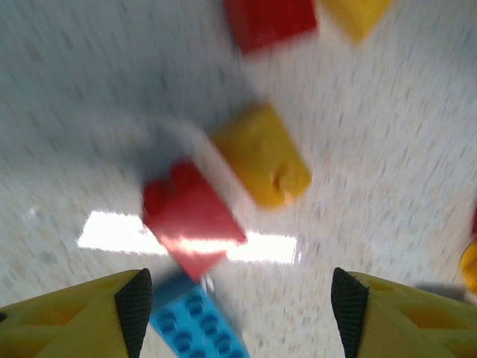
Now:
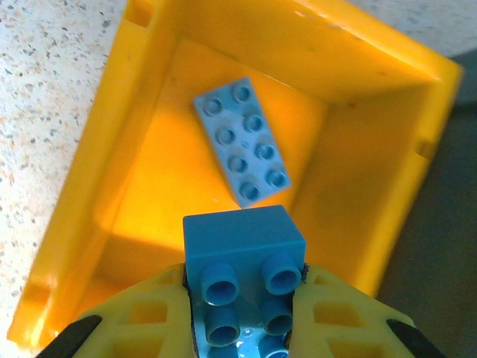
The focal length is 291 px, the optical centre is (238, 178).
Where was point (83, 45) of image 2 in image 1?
out of view
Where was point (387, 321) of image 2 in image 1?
on the gripper
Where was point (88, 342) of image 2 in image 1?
on the gripper
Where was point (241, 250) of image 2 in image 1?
moved
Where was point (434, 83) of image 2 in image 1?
out of view
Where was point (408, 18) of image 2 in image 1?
out of view
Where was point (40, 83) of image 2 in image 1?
out of view
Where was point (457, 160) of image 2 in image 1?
out of view
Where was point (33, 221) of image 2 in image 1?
out of view
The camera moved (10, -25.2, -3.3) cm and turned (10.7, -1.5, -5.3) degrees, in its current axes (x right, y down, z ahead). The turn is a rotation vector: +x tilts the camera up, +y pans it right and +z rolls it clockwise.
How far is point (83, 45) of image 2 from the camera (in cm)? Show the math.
In image 1: out of view, so can't triangulate
Estimated depth: about 14.9 cm
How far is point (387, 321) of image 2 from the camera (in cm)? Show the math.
In image 1: it moves with the camera, so can't triangulate
Estimated depth: about 6.0 cm
